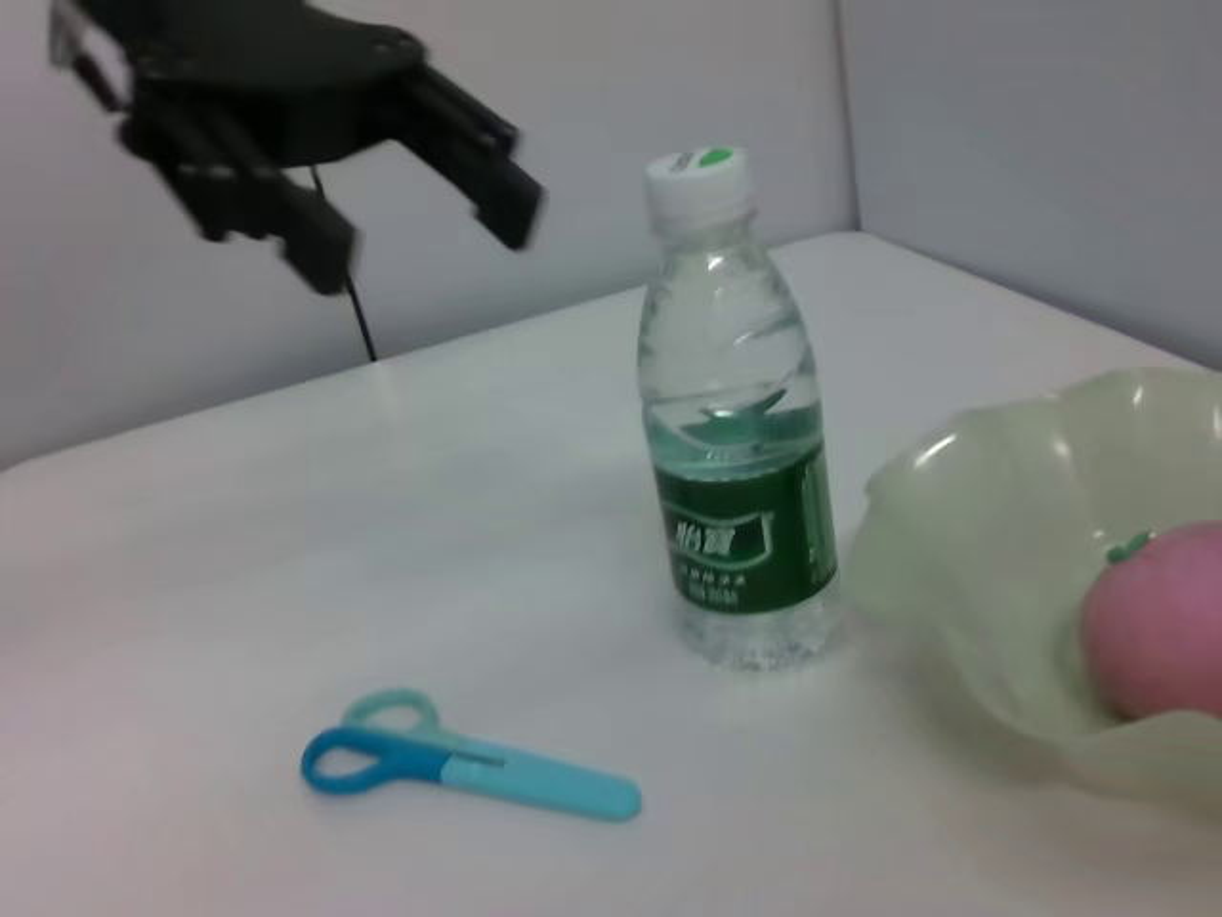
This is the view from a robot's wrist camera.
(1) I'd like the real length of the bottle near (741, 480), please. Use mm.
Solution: Best guess, 176 mm.
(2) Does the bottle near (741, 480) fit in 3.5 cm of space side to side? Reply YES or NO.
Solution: NO.
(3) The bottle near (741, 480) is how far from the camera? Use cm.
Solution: The bottle near (741, 480) sits about 36.8 cm away.
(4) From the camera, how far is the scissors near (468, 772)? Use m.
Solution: Close to 0.377 m.
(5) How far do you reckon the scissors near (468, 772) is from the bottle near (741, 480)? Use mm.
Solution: Best guess: 130 mm.
